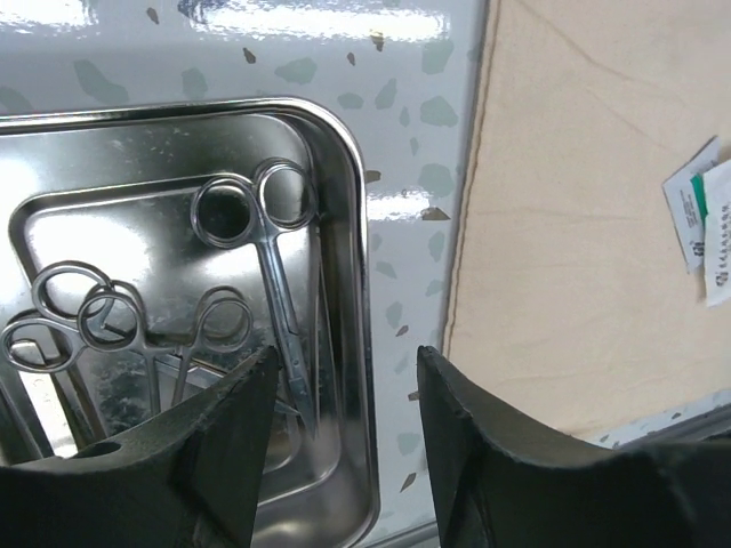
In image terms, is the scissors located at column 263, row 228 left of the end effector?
Yes
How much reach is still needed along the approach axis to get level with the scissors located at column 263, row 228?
0.067m
